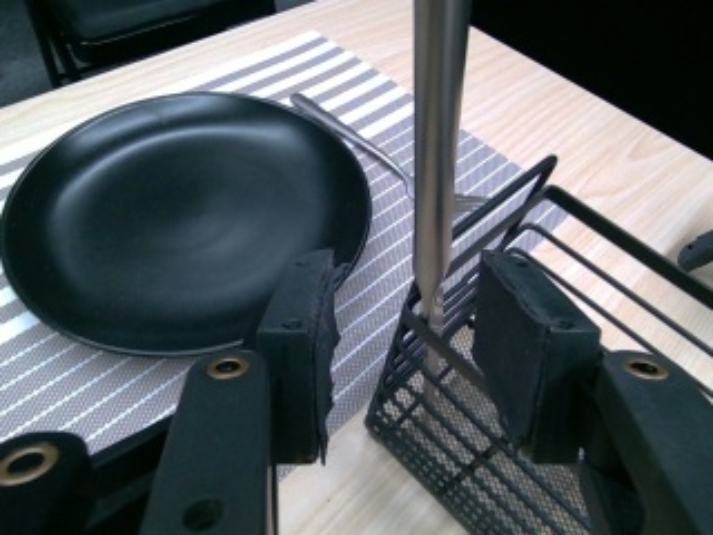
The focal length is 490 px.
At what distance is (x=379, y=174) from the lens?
35.3 centimetres

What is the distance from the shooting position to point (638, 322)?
29.7 centimetres

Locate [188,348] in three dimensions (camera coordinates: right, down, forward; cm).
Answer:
(-8.1, 3.9, 23.6)

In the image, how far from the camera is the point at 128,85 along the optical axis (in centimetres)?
39.6

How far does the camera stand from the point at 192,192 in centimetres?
31.8

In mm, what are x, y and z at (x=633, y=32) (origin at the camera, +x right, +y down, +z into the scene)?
(523, -443, 893)

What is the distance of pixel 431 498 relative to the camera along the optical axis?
22.7 centimetres

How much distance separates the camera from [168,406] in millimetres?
244

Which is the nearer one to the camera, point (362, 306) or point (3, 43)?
point (362, 306)

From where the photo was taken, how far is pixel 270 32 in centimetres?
46.0

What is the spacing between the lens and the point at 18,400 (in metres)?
0.240

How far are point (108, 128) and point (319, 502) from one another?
0.270 meters

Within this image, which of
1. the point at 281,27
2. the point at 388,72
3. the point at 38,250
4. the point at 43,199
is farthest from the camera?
the point at 281,27

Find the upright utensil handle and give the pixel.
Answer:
(442, 157)

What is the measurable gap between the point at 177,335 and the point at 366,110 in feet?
0.795

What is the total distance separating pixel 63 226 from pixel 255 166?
0.122m

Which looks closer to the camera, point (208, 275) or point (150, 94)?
point (208, 275)

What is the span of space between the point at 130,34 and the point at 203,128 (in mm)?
671
